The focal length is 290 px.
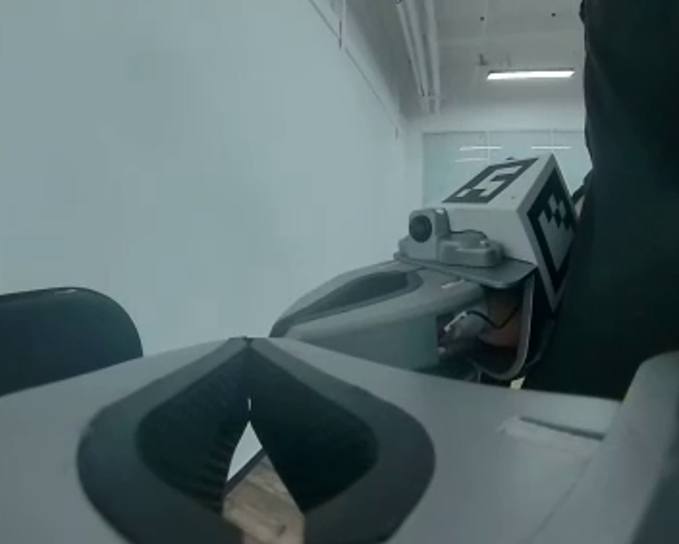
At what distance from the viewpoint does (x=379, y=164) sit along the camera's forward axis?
2.533m

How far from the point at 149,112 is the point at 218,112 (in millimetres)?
227

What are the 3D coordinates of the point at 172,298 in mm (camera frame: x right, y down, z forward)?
(-378, 76, 615)

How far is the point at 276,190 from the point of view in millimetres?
973

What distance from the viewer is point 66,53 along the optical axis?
9.75 inches

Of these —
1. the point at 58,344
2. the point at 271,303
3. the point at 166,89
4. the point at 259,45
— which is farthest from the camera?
the point at 271,303

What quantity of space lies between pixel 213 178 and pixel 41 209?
427mm

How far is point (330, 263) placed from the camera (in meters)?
1.603

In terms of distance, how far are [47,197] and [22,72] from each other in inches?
8.45

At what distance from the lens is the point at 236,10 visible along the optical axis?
602 mm

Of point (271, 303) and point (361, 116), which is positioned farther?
point (361, 116)

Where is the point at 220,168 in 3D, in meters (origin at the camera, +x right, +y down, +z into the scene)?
(-0.304, -0.267, 0.686)

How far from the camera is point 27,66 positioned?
0.653 ft

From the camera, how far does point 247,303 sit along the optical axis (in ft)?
3.015

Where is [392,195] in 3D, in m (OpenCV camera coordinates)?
(0.624, -0.840, 3.340)

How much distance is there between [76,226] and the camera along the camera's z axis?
1.190 feet

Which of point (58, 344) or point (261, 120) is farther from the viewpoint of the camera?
point (261, 120)

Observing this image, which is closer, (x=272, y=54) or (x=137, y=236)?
(x=137, y=236)

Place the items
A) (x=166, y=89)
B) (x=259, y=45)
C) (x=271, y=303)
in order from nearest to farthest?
(x=166, y=89), (x=259, y=45), (x=271, y=303)

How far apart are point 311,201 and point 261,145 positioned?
449 mm

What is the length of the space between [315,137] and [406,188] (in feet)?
12.079

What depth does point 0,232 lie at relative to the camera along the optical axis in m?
0.245

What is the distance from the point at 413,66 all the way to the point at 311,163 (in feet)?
8.378
